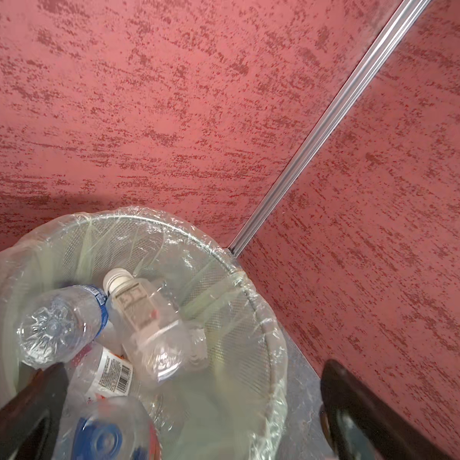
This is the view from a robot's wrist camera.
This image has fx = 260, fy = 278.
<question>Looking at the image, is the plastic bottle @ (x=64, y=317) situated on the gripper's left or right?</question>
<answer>My answer: left.</answer>
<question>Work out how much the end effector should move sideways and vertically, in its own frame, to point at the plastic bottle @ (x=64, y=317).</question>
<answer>Shift 12.0 cm to the left and 9.2 cm down.</answer>
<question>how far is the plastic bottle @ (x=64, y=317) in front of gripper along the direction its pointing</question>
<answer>About 12.4 cm.</answer>
